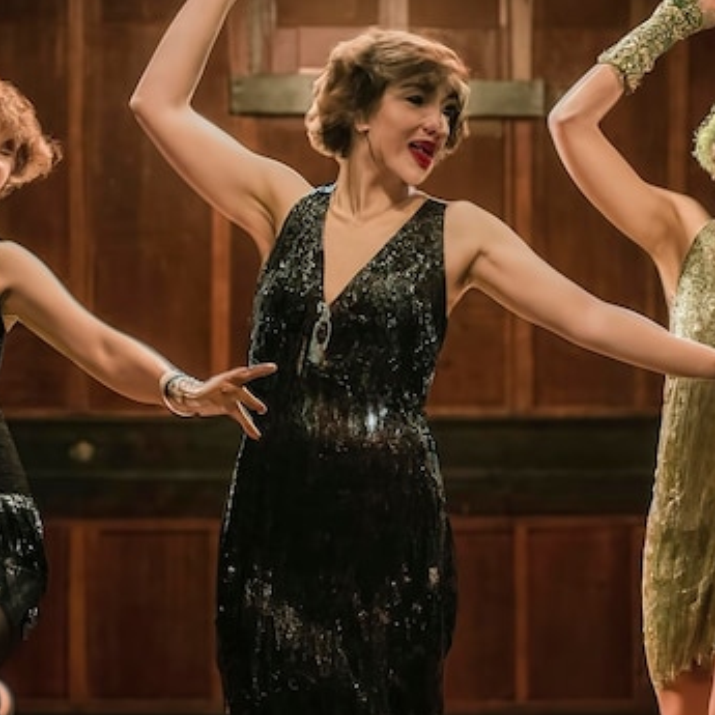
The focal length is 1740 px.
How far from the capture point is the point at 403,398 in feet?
8.76

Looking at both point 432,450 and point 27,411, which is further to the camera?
point 27,411

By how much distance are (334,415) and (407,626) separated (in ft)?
1.13

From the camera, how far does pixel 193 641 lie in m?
5.39

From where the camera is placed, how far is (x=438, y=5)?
5.45 m

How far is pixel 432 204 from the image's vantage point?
2.77m

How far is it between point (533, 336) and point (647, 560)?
233cm

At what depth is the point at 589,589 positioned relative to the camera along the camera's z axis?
5.42 m

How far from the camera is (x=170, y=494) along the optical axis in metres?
5.37

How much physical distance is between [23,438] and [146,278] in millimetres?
621

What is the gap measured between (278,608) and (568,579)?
289 cm

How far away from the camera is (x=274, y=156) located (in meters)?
5.37

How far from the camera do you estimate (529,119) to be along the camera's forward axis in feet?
17.7

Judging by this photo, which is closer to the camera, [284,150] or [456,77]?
[456,77]

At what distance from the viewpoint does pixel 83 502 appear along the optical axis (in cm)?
537

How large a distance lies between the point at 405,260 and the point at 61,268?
2.92 m

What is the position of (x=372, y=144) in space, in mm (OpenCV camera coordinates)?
(23, -333, 2737)

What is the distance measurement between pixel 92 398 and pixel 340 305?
289 cm

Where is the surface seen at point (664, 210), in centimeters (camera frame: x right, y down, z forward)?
(56, -27, 318)

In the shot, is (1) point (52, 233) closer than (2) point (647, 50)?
No

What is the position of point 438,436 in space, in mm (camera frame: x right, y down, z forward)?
(250, 244, 5370)
